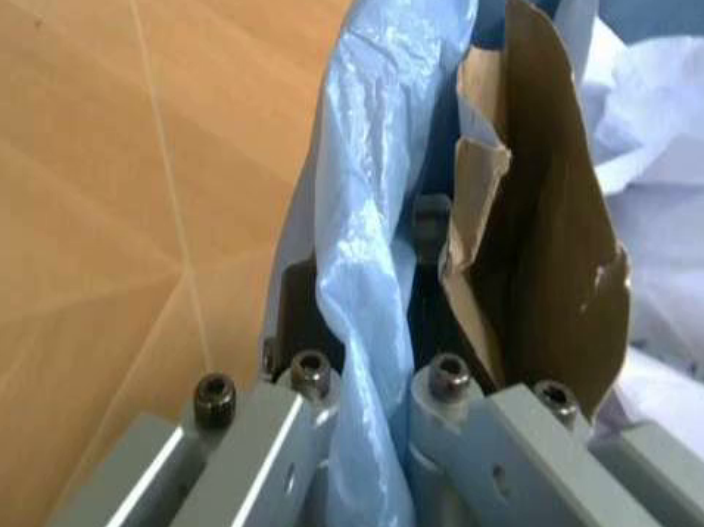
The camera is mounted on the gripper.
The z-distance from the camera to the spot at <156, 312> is 47 centimeters.
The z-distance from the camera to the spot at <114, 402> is 43 centimeters.
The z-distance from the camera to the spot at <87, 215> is 49 centimeters.
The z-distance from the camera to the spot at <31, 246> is 46 centimeters.
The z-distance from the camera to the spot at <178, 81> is 60 centimeters.
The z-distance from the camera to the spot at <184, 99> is 59 centimeters.
